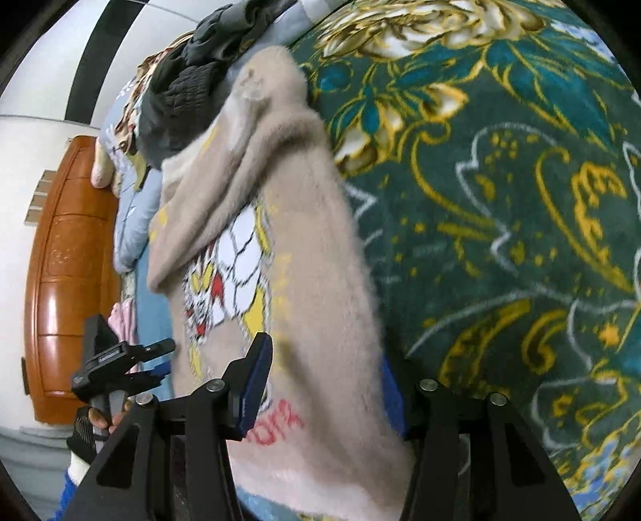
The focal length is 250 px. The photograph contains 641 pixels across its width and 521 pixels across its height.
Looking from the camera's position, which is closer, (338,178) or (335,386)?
(335,386)

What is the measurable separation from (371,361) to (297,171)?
0.12m

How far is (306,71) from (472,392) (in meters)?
0.30

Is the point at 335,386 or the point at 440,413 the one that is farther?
the point at 335,386

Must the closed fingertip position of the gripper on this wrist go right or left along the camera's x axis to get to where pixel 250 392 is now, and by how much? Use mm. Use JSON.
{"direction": "left", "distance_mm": 26}

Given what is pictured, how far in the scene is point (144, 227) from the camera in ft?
1.67

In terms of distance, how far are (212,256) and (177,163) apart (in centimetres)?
17.1

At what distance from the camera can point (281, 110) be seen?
5.60 inches

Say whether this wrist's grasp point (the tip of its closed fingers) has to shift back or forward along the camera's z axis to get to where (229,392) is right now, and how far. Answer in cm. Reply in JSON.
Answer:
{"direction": "back", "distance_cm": 5.4}

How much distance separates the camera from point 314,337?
0.13m

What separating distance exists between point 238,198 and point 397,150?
12.8 centimetres

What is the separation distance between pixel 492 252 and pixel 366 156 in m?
0.09

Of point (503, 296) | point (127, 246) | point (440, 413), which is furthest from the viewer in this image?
point (127, 246)

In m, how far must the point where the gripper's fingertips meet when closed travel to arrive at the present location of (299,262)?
0.05

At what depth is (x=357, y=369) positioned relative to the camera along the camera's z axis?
0.12m

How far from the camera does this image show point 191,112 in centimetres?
24.3

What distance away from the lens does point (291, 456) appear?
0.454ft

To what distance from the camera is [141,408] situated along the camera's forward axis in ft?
0.19

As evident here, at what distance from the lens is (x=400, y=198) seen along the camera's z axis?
0.12 meters

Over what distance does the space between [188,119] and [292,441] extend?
0.38 m

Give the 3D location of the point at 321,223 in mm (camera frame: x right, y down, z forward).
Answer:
(1, -30, 138)

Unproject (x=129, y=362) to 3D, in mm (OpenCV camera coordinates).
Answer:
(-298, 134, 285)

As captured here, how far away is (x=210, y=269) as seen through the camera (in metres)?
0.23

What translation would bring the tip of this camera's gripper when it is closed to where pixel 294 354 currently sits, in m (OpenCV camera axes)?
(-0.016, 0.009, 0.010)

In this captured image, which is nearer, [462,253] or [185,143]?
[462,253]

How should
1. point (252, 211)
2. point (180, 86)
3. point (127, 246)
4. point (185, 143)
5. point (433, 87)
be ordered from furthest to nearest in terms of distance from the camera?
point (127, 246), point (185, 143), point (180, 86), point (252, 211), point (433, 87)

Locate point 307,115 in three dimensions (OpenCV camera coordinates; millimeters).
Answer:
(-8, -109, 141)
